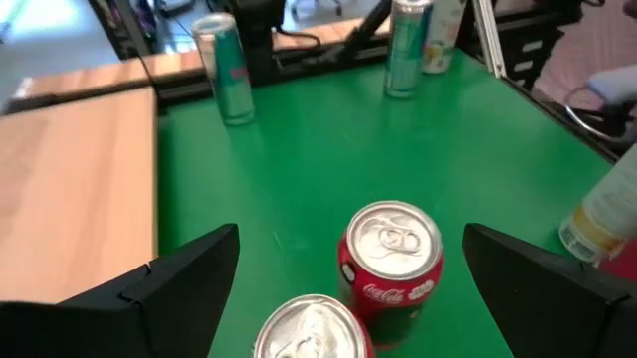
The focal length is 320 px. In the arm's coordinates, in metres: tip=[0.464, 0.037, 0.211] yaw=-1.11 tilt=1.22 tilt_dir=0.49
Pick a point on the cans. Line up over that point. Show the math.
Cans: at (391, 264)
Where the gripper would land: (355, 348)
Error right in the image ≈ 0.025 m
Error up in the image ≈ 0.044 m
Image right, in the arm's axes = (cos(yaw), sin(yaw)) = (cos(-1.11), sin(-1.11)) = (0.445, -0.896)
Image up, in the arm's axes = (-sin(yaw), cos(yaw)) = (0.896, 0.445)
Move = error right × image right + error up × image up = 0.025 × (0.445, -0.896) + 0.044 × (0.896, 0.445) = (0.051, -0.003) m
Goal = tip + move = (0.464, 0.037) + (0.051, -0.003) = (0.515, 0.034) m
Length of the move = √(0.051² + (-0.003)²) = 0.051 m
Already lined up (within 0.02 m)? 0.051 ≥ 0.02, so no
